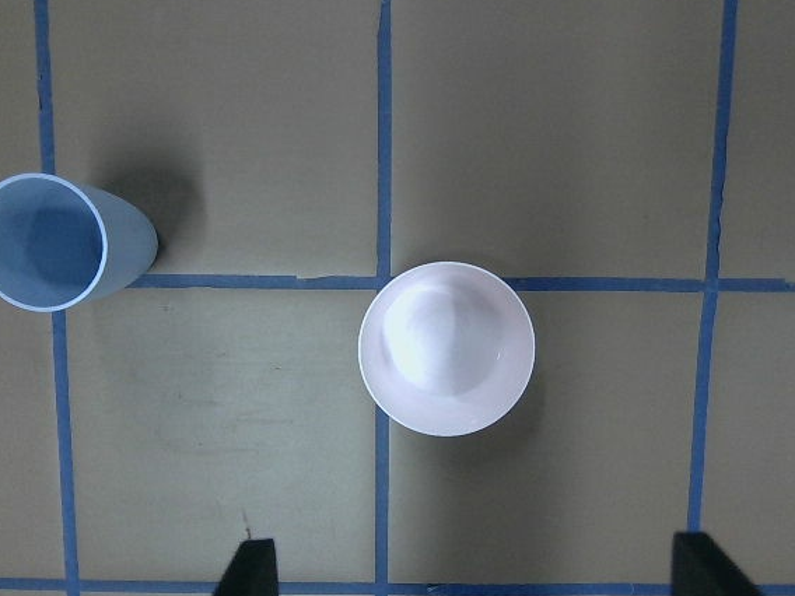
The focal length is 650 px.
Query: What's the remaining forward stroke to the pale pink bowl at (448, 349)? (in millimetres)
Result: 315 millimeters
